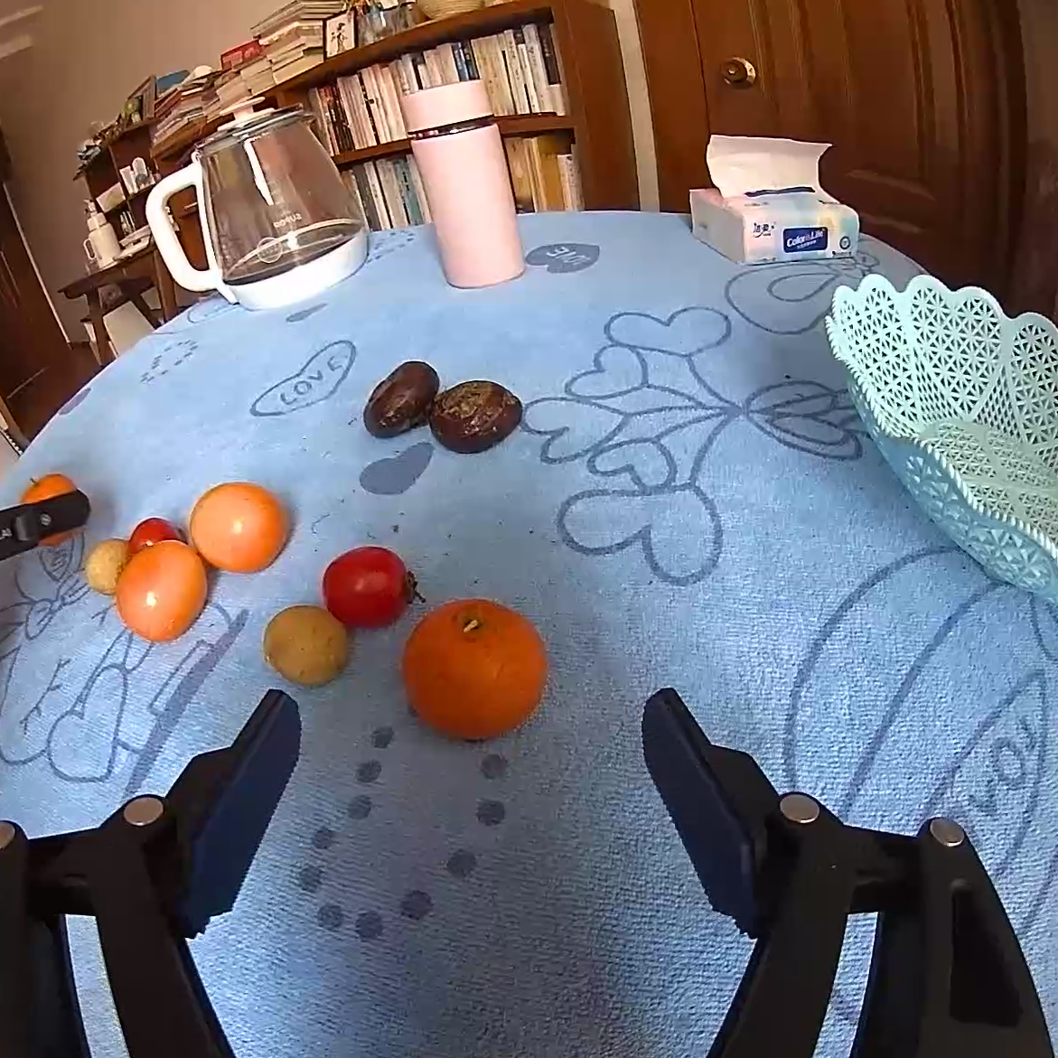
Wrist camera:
Query: How much jaw opening does the red tomato at (369, 587) require?
Result: Approximately 2.8 centimeters.
Query: Is the red tomato at (369, 587) farther from the camera than the tissue box at (771, 209), or is it the other way around?
Result: The tissue box.
Query: Determine the distance from the red tomato at (369, 587) to the tissue box at (771, 209).
Result: Approximately 40.6 centimeters.
